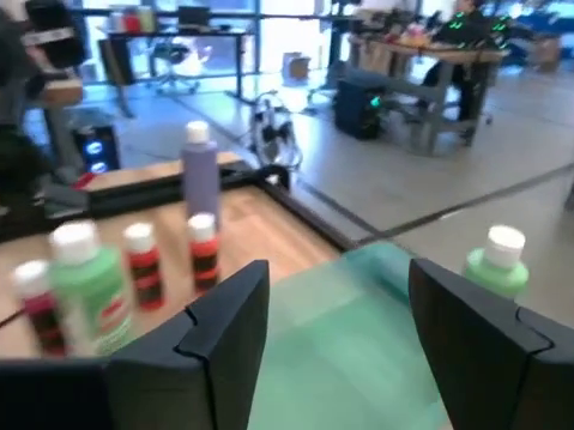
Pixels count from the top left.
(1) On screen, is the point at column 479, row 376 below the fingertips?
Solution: Yes.
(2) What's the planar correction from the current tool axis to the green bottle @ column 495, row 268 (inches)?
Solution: 5.4 right / 3.8 down
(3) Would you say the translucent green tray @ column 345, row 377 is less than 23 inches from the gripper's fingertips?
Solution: Yes.
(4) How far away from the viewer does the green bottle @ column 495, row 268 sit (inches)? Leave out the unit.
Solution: 12.2
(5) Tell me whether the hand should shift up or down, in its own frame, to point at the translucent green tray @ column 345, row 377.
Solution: down
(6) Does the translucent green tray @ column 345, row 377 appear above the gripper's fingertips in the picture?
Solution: No.
